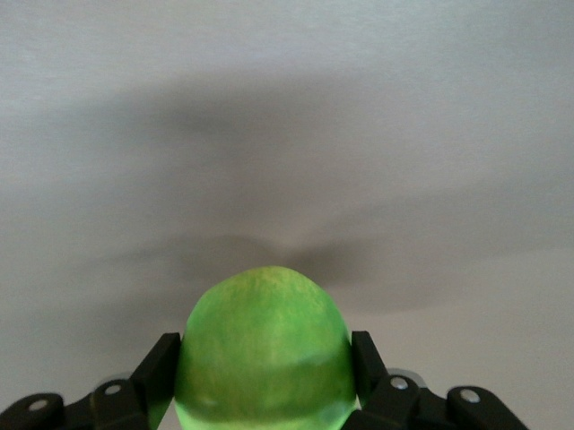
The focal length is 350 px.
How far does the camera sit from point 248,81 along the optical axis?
0.181m

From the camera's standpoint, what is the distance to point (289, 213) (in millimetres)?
214

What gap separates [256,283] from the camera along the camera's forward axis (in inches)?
5.89

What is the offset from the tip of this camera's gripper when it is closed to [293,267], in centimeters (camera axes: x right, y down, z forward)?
(1.4, -2.6, 6.7)

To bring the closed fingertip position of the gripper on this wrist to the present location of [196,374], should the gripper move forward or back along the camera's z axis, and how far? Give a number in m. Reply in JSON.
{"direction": "back", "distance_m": 0.036}

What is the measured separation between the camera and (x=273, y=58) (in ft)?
0.575

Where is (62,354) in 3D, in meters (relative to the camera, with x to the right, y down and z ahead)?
(-0.182, 0.111, 0.276)

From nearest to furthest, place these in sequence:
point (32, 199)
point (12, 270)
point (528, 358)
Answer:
point (32, 199), point (12, 270), point (528, 358)

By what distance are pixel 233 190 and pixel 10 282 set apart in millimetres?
181

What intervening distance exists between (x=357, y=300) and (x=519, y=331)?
12.3 centimetres

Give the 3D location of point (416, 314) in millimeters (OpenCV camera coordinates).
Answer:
(91, 70, 246)

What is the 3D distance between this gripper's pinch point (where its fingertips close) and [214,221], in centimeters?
8.6

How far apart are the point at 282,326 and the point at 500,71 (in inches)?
6.49

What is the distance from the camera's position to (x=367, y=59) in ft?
0.571

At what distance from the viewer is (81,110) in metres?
0.190

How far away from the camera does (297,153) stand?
197mm

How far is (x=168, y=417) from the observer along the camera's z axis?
0.990 ft

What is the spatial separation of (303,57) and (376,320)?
181 mm

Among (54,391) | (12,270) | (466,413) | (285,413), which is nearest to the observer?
(466,413)

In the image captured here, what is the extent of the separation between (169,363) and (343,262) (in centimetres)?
12.5

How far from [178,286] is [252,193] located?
9.0cm

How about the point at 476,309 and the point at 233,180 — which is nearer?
the point at 233,180

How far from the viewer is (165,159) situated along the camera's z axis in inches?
7.90

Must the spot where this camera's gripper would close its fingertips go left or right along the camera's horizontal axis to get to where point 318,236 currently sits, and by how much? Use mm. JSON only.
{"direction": "right", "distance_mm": 30}

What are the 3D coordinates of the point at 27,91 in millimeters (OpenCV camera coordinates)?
(-142, -68, 186)

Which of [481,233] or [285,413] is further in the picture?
[481,233]

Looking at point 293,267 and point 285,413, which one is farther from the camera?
point 293,267
